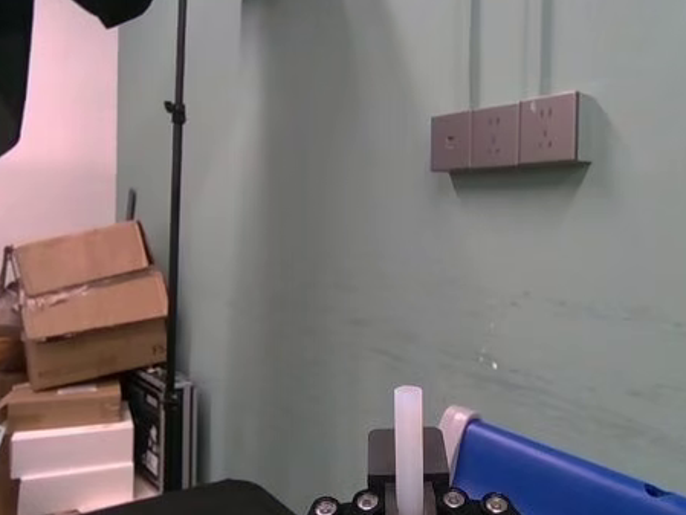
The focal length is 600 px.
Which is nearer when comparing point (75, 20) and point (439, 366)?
point (439, 366)

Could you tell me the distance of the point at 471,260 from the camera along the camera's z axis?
0.92 metres

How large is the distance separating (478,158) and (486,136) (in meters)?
0.03

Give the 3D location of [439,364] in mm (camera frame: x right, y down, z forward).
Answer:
(157, 173, 978)

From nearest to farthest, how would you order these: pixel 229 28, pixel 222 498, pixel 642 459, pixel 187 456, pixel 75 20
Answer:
pixel 642 459
pixel 222 498
pixel 229 28
pixel 187 456
pixel 75 20

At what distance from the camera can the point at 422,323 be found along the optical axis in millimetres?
1007

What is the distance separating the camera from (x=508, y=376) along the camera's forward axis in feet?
2.83

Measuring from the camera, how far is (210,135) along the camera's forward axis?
5.648ft

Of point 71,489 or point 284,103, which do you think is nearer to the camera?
point 284,103

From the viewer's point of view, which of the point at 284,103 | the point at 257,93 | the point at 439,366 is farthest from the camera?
the point at 257,93

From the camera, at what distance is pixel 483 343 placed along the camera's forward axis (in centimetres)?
89.9

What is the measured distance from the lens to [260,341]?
1.49 meters

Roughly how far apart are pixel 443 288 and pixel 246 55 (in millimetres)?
896

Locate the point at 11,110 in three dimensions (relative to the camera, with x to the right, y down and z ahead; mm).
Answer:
(-654, -291, 1197)

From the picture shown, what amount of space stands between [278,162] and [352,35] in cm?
36.8

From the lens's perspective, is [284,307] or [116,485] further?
[116,485]

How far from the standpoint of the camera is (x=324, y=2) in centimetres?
122.8

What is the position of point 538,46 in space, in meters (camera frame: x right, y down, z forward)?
(0.268, -0.290, 0.801)

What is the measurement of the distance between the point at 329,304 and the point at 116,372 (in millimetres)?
926

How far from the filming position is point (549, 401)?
31.72 inches

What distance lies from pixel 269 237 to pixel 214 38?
648mm

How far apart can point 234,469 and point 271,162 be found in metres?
0.82

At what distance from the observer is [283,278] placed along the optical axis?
4.570 feet
